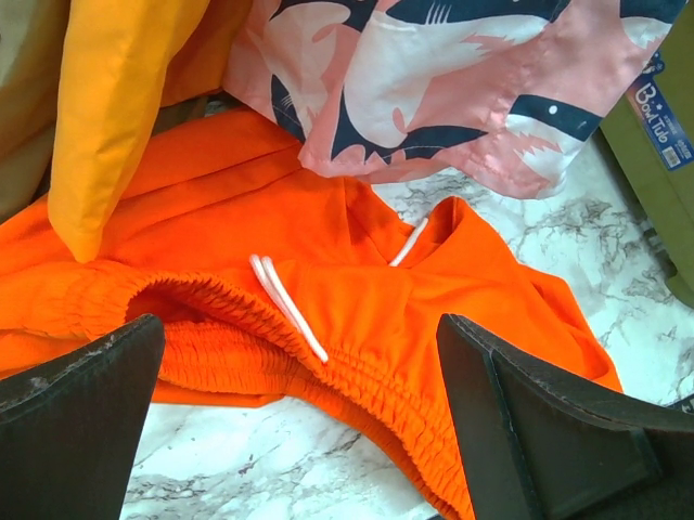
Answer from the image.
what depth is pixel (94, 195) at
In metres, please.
0.208 m
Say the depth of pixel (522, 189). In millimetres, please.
263 mm
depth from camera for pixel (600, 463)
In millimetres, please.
67 mm
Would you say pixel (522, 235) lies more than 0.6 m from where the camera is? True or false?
False
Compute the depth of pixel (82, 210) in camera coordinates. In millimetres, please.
210 mm
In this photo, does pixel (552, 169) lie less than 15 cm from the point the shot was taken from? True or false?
False
